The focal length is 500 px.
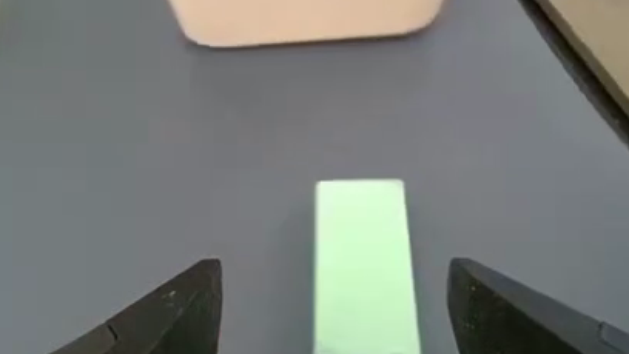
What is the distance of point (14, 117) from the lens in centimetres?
21.6

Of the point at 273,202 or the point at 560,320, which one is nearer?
the point at 560,320

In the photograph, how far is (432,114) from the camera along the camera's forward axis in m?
0.207

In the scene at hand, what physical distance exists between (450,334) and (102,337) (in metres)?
0.114

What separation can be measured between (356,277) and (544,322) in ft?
0.253

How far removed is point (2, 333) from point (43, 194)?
5.6 cm

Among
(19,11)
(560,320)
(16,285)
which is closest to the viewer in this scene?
(560,320)

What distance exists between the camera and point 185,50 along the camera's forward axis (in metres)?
0.238

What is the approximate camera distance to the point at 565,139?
0.197 meters

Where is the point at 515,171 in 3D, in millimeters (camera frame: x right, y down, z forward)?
(74, -2, 189)

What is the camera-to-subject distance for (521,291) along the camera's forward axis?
0.089 m

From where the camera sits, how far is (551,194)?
182mm

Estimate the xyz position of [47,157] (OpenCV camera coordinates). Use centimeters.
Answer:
(-11.1, -0.8, 20.1)

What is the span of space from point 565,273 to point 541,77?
9.1cm

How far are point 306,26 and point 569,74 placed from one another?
0.372 ft

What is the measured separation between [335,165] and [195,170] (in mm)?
55

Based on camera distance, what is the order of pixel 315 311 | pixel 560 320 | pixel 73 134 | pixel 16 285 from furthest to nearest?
pixel 73 134, pixel 16 285, pixel 315 311, pixel 560 320

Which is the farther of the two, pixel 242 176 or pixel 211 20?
pixel 211 20

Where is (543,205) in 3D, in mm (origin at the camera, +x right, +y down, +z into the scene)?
(80, 10, 179)

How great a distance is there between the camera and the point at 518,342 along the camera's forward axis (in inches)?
3.13

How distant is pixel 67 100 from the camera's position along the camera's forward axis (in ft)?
0.726

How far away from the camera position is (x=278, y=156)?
0.197 metres
